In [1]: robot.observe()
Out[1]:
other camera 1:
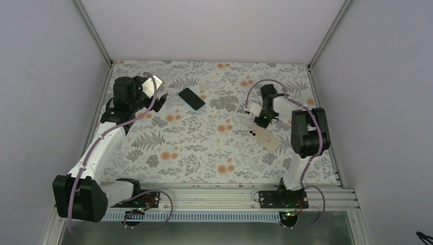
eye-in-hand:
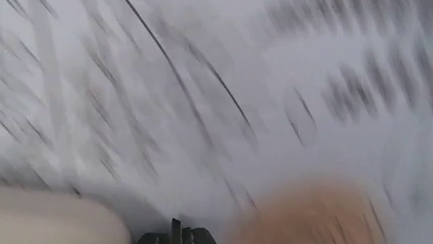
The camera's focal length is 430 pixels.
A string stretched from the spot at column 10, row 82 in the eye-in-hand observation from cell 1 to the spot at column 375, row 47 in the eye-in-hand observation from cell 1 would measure 7.4 centimetres.
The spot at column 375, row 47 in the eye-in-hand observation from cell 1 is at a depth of 9.0 centimetres.
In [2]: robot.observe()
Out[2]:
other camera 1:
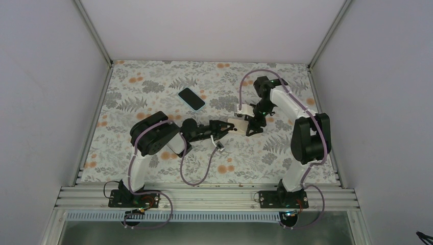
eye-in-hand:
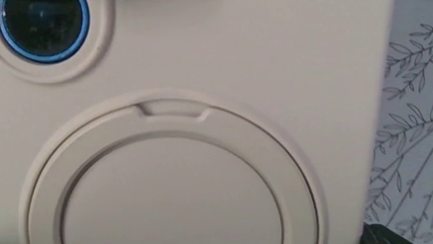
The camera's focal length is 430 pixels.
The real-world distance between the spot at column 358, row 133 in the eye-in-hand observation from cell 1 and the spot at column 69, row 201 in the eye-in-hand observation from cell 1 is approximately 6.4 centimetres.
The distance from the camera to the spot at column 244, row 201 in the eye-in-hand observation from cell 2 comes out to 8.2 centimetres.
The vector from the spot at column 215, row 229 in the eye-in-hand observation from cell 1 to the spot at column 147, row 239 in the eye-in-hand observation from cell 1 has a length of 1.9 centimetres.
